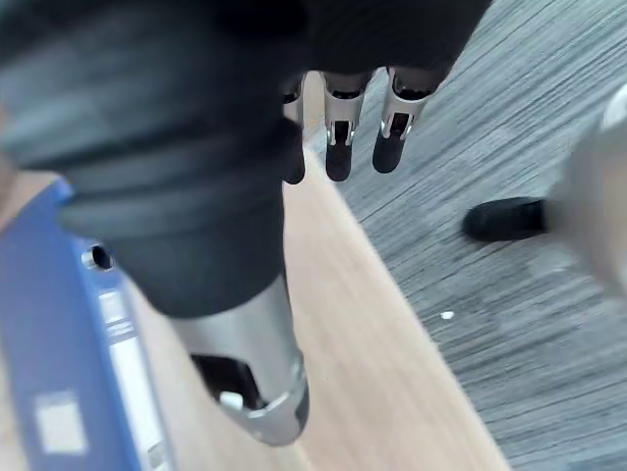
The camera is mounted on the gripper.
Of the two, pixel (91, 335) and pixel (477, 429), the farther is pixel (477, 429).
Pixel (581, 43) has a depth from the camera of 0.48 m.
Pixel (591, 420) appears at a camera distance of 0.48 m.
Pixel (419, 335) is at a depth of 0.57 m.
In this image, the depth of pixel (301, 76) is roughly 0.06 m.
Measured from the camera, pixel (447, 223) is 0.57 m away.
